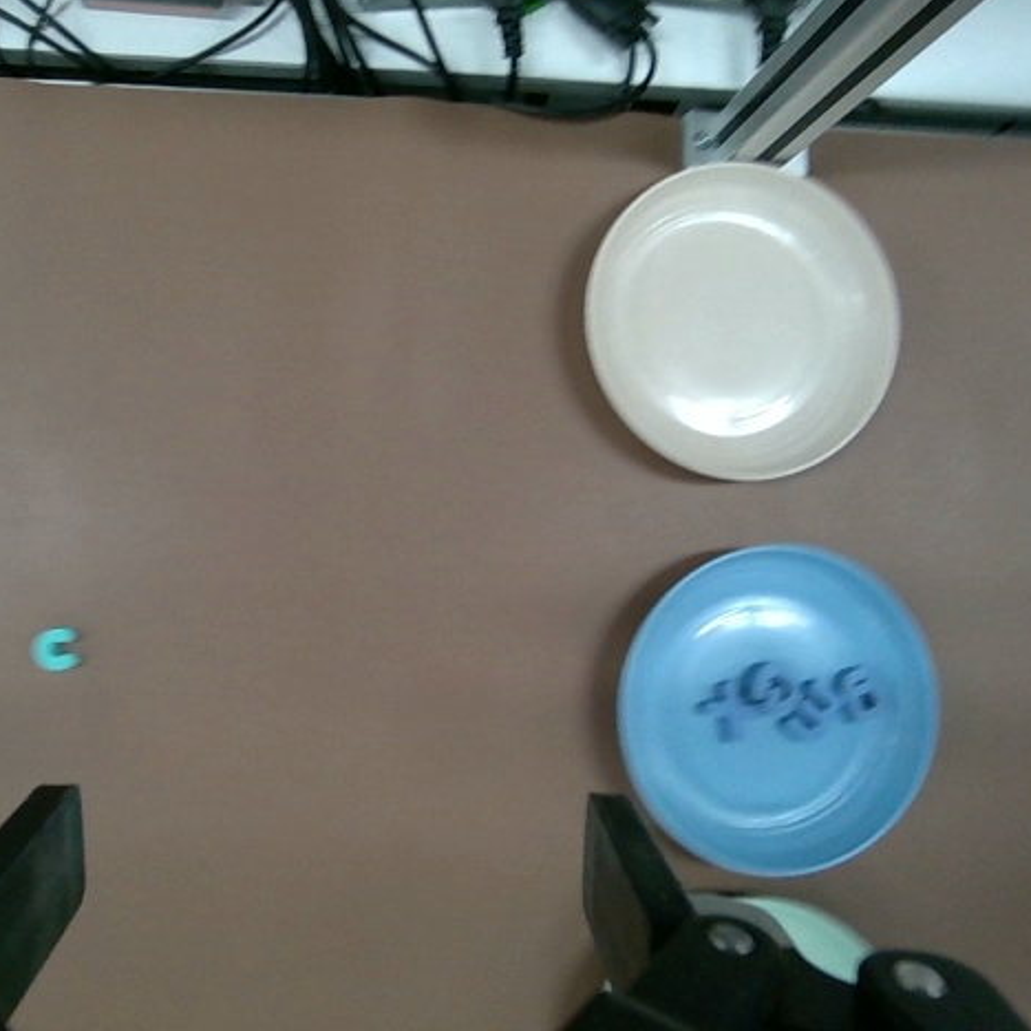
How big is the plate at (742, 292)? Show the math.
Real size: about 20.0 cm
Opposite edges: (742, 164), (742, 480)
Size in the image = 480 - 164 = 316 px
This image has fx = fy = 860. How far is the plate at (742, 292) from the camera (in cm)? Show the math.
Distance = focal length * real size / size in the image = 860 * 20.0 / 316 = 54.4 cm
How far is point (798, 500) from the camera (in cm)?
54.8
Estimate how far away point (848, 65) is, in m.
0.410
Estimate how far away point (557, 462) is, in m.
0.537
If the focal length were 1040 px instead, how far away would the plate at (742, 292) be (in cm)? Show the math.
Distance = focal length * real size / size in the image = 1040 * 20.0 / 316 = 65.8 cm
